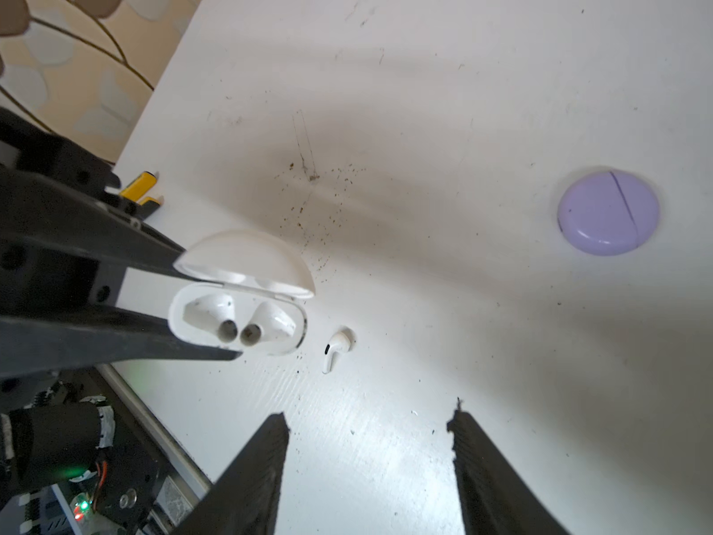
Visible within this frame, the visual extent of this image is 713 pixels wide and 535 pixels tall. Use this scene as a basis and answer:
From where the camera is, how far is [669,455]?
153 mm

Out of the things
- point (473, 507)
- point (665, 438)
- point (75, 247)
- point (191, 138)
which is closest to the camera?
point (473, 507)

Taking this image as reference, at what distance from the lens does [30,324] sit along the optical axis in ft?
0.326

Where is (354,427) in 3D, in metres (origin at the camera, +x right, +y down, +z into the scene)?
(-0.001, 0.110, 0.224)

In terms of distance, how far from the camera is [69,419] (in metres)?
0.286

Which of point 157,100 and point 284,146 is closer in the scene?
point 284,146

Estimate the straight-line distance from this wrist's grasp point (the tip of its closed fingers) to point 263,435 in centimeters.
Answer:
3.2

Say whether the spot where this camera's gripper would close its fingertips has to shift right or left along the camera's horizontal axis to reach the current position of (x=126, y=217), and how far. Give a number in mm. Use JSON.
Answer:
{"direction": "left", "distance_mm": 103}

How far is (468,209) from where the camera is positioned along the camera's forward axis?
8.80 inches

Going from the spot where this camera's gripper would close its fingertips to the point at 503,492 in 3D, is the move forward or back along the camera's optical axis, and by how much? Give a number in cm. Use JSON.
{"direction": "back", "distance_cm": 3.2}

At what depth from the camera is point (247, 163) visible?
334mm

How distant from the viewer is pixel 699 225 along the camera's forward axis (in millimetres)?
166

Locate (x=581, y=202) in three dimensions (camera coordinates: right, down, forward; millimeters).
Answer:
(138, -37, 177)

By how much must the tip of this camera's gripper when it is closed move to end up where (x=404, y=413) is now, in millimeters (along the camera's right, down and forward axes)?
(31, 48, 116)

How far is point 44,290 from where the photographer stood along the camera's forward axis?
123 mm

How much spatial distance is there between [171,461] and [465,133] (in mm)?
371

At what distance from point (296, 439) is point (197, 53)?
1.589 feet

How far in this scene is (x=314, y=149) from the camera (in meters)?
0.299

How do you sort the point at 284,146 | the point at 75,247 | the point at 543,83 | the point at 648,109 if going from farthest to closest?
the point at 284,146 → the point at 543,83 → the point at 648,109 → the point at 75,247

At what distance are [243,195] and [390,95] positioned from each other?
0.587 ft

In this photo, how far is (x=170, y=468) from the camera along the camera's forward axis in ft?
0.929

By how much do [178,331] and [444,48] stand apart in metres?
0.294

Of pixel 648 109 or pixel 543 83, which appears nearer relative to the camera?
pixel 648 109

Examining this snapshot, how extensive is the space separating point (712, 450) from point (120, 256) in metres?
0.282

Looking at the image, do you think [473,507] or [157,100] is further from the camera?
[157,100]

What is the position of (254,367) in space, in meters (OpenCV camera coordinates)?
(-0.089, 0.082, 0.272)

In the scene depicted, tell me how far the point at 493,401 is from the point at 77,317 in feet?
0.706
